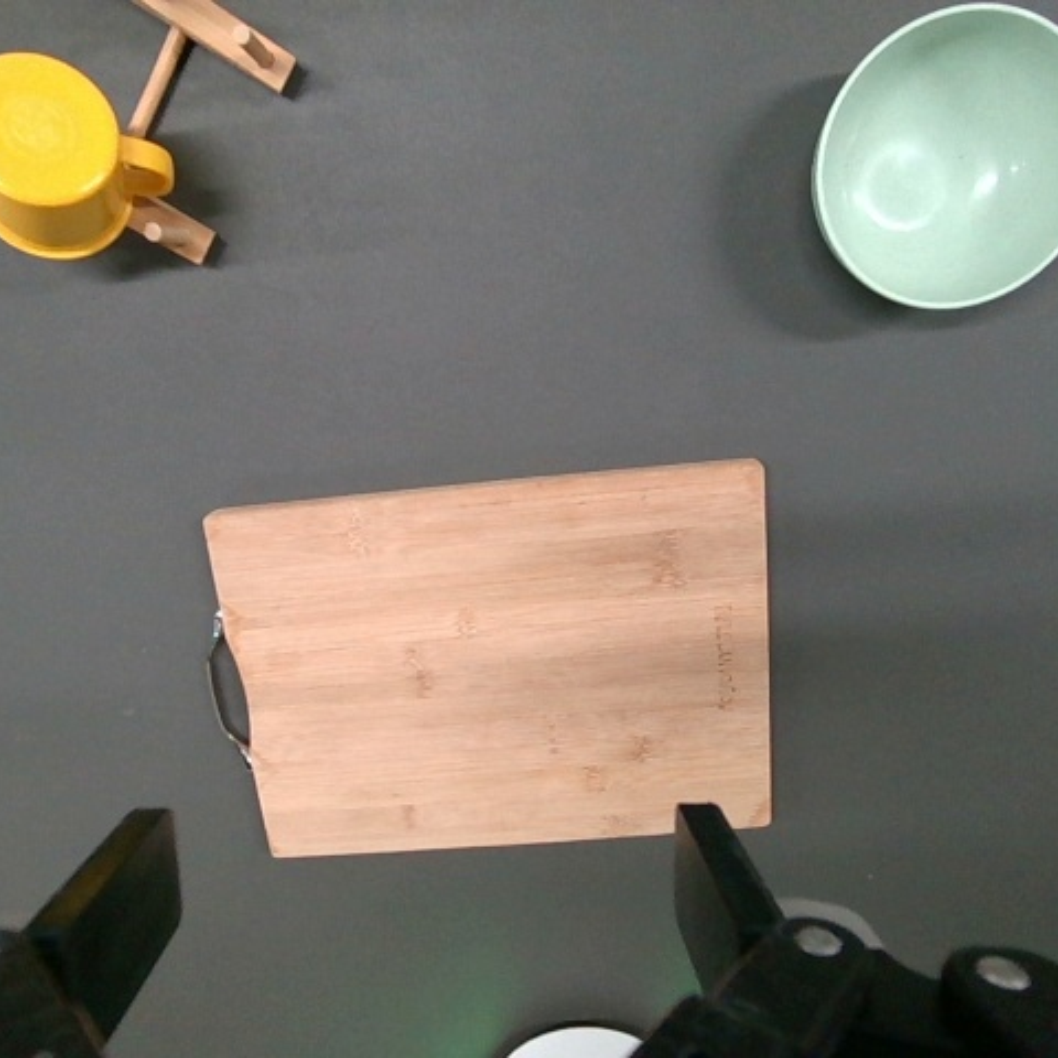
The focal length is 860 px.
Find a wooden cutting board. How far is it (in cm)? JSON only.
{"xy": [503, 662], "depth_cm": 52.6}
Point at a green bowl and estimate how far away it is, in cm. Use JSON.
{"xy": [964, 142], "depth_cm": 43.9}
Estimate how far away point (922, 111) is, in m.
0.437
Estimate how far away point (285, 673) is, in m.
0.535
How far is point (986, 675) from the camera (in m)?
0.526
